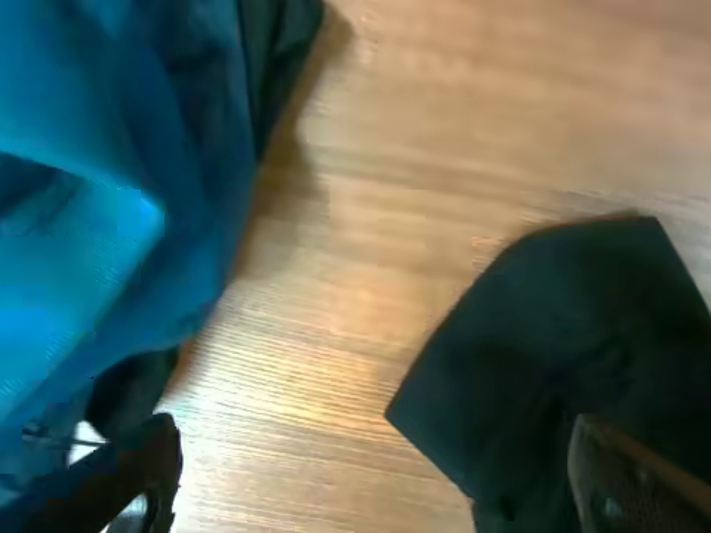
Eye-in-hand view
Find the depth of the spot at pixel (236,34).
0.199 meters
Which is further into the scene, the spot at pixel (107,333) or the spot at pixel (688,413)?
the spot at pixel (688,413)
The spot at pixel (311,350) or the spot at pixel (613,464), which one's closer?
the spot at pixel (613,464)
